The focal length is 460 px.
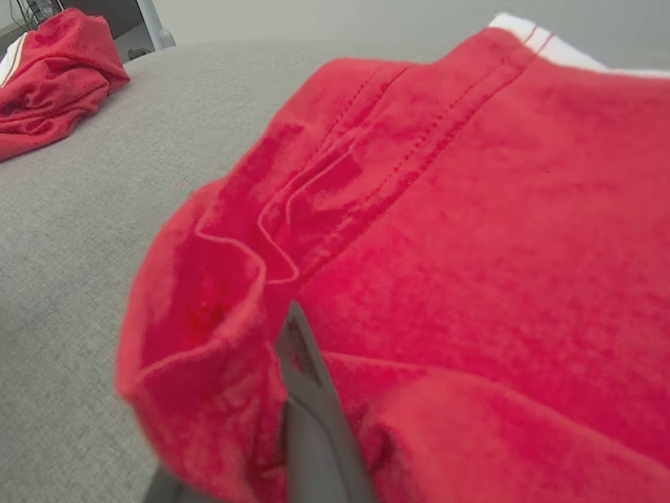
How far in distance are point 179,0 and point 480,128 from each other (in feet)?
3.19

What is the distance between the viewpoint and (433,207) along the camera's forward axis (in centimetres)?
12.8

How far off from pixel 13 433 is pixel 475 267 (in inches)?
6.22

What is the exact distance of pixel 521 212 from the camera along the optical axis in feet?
0.42

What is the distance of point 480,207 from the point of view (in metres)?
0.13

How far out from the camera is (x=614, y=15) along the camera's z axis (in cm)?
55.7

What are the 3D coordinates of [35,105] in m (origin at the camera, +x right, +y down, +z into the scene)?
(-0.216, -0.107, 0.309)

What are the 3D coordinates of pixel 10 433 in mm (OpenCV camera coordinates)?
(-112, 64, 142)

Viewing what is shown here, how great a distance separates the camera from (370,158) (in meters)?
0.13

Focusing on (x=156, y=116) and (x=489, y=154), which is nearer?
(x=489, y=154)

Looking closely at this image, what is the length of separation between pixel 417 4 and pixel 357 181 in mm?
631

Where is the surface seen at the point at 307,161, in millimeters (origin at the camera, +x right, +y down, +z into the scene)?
(-8, -25, 129)

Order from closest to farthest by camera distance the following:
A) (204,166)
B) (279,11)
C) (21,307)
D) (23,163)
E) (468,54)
(468,54) < (21,307) < (204,166) < (23,163) < (279,11)

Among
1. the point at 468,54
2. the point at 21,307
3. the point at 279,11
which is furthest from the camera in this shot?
the point at 279,11

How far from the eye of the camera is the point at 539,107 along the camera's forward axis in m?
0.13

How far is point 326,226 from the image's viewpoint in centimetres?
12.5

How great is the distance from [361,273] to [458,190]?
0.03 m

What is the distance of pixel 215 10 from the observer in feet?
2.88

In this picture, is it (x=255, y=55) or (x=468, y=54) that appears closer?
(x=468, y=54)

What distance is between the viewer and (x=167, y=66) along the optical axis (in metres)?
0.42

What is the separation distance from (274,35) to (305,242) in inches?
32.33

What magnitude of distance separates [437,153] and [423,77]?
2.4cm

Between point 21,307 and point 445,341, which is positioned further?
point 21,307
